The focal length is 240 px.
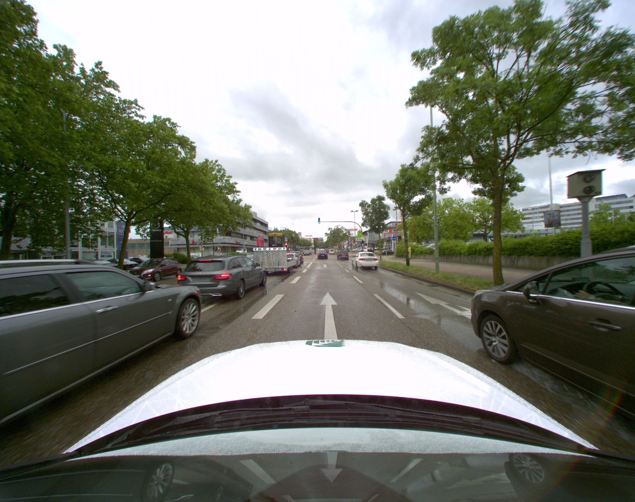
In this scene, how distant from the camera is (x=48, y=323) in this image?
2.19m

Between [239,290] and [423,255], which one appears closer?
[239,290]

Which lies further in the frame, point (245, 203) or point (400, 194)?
point (245, 203)

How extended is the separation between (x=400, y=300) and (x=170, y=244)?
3239 inches

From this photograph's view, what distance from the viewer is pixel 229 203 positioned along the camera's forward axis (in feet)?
90.9

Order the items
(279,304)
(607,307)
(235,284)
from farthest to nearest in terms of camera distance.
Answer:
(235,284), (279,304), (607,307)

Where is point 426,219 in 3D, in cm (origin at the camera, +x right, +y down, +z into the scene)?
(2049, -576, 4669)

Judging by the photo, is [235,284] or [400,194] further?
[400,194]

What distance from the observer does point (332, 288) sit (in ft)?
31.6

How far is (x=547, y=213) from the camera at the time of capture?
12.6 m

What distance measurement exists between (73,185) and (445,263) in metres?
25.2

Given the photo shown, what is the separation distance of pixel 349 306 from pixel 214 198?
16.5 metres

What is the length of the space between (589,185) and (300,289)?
28.8 feet

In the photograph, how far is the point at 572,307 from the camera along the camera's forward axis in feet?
7.38

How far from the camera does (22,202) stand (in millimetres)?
14220

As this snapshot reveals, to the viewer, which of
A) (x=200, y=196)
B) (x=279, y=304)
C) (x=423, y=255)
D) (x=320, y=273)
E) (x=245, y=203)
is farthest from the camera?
(x=245, y=203)

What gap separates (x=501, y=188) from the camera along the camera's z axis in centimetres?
934

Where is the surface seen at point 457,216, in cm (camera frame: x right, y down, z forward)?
(2719, -659, 4762)

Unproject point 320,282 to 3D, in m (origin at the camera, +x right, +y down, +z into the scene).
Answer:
(-0.06, 1.54, 11.23)

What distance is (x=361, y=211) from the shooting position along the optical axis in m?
25.7

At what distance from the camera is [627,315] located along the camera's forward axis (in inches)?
72.7

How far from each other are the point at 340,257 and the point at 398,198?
23012 mm

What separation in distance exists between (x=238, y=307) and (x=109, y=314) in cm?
411
